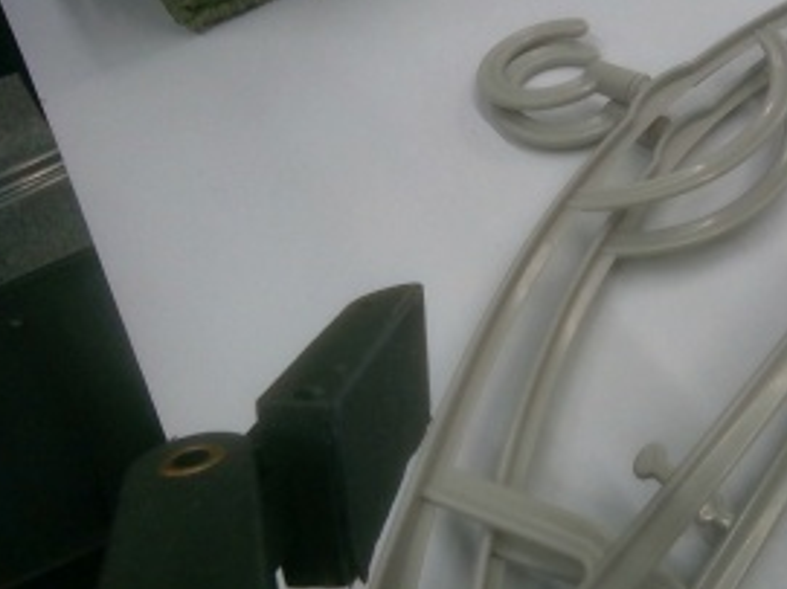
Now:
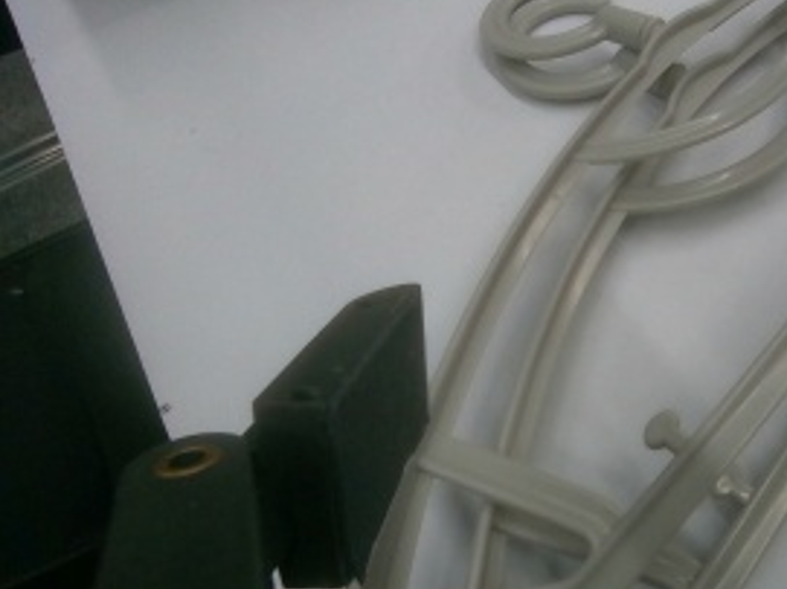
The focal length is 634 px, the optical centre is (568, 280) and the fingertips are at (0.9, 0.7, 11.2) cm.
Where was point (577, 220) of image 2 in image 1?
[569, 263]
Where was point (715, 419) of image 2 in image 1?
[701, 448]
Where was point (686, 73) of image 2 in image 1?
[671, 126]
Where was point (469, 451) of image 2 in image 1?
[469, 480]
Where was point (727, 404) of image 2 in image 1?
[713, 433]
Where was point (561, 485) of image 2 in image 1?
[557, 513]
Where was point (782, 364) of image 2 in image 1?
[763, 395]
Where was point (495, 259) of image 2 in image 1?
[493, 300]
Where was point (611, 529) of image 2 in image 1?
[603, 554]
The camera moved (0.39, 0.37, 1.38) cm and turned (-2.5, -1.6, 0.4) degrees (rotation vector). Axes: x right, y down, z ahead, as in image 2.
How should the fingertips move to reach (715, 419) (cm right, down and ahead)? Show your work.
Same point in image 1: (701, 448)
Lens distortion: small
With the camera's turn undone = (701, 448) rotated by (2.5, 1.6, -0.4) degrees = (719, 419)
Disparity in x = 719 − 715 = 4 px, too small to triangulate
Depth ≈ 15.8 cm
Right of the camera = (x − centre x) × depth / focal length = (715 − 568) × 15.8 / 634 = 3.7 cm
Down from the camera = (y − centre y) × depth / focal length = (419 − 280) × 15.8 / 634 = 3.5 cm
From the fingertips = (right, down, depth) − fingertips = (3.7, 3.5, 15.8) − (0.9, 0.7, 11.2) = (2.8, 2.8, 4.6) cm
Is that point where the fingertips would close? no
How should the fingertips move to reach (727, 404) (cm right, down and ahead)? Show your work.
Same point in image 1: (713, 433)
Lens distortion: small
With the camera's turn undone = (713, 433) rotated by (2.5, 1.6, -0.4) degrees = (731, 404)
Disparity in x = 731 − 727 = 4 px, too small to triangulate
Depth ≈ 16.0 cm
Right of the camera = (x − centre x) × depth / focal length = (727 − 568) × 16.0 / 634 = 4.0 cm
Down from the camera = (y − centre y) × depth / focal length = (404 − 280) × 16.0 / 634 = 3.1 cm
From the fingertips = (right, down, depth) − fingertips = (4.0, 3.1, 16.0) − (0.9, 0.7, 11.2) = (3.1, 2.4, 4.8) cm
Is that point where the fingertips would close? no
